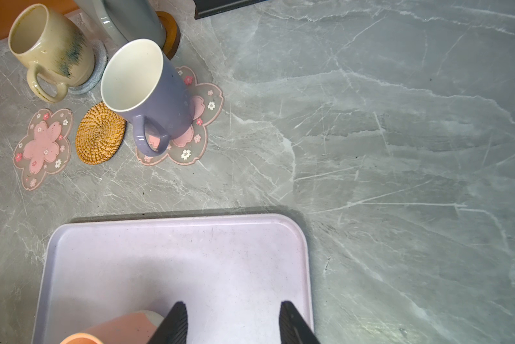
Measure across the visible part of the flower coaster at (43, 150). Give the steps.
True size ≈ 15.6 cm
Opposite edges: (23, 186), (66, 109)
Apparent size = √((66 - 23)² + (186 - 109)²) = 88 px
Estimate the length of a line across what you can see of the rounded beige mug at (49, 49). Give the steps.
True size ≈ 9.7 cm
Opposite edges: (26, 67), (78, 28)
Apparent size = √((78 - 26)² + (67 - 28)²) = 65 px
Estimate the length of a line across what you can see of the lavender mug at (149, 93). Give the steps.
True size ≈ 8.0 cm
Opposite edges: (120, 115), (177, 73)
Apparent size = √((177 - 120)² + (115 - 73)²) = 71 px
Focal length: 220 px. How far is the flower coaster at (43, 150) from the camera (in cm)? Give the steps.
Distance from the camera = focal length · true size / apparent size = 220 · 15.6 / 88 = 39.0 cm
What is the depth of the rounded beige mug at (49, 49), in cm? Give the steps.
Distance from the camera = focal length · true size / apparent size = 220 · 9.7 / 65 = 32.8 cm
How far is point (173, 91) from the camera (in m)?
0.256
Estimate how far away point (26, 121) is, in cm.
44.6
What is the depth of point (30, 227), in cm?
37.7
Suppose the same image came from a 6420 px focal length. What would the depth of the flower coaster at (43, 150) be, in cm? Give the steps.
Distance from the camera = focal length · true size / apparent size = 6420 · 15.6 / 88 = 1138.1 cm
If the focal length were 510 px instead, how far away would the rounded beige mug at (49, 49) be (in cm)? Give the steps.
Distance from the camera = focal length · true size / apparent size = 510 · 9.7 / 65 = 76.1 cm
